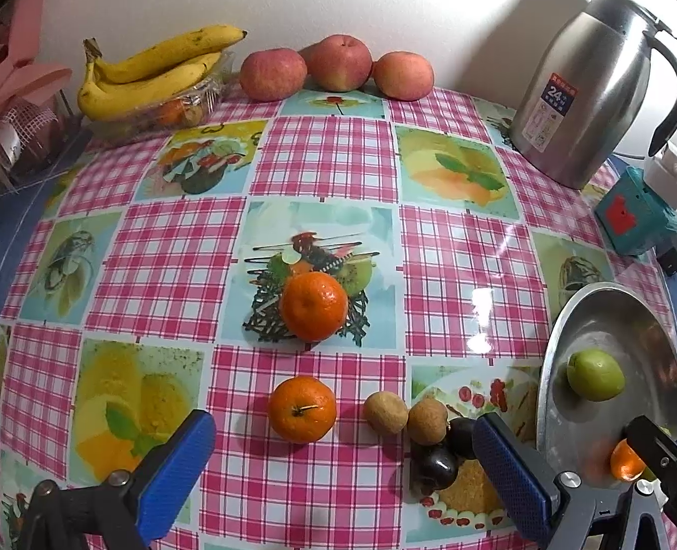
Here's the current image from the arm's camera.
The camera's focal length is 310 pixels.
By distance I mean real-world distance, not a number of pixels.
How far from the point at [565, 299] is the point at [436, 364]? Use a full sentence.
The point at [436, 364] and the point at [565, 299] sit about 14.0 centimeters from each other.
Compute the depth of the point at [565, 299] in camera coordinates. Use a full sentence.
The depth of the point at [565, 299] is 21.1 centimeters.
What's the camera's distance to the point at [234, 199]? Use a full sentence.
Seen from the camera, the point at [234, 199] lies at a depth of 24.2 centimeters.
For the log: distance between the point at [431, 332] and the point at [383, 323]? Use a full sentence.
The 3D distance between the point at [431, 332] and the point at [383, 323] comes to 3.3 centimeters.
Is the point at [454, 524] nearer to the camera than the point at [538, 472], or the other way round? Use a full sentence.
Of the point at [538, 472] and the point at [454, 524], the one in front from the camera's view is the point at [538, 472].
How much distance separates the camera from the point at [431, 332]? Use a full sentence.
Seen from the camera, the point at [431, 332] lies at a depth of 19.3 centimeters.
How far away does the point at [436, 364] sit from the point where this was shot? Use a full sentence.
The distance from the camera to the point at [436, 364] comes out to 18.2 centimeters.
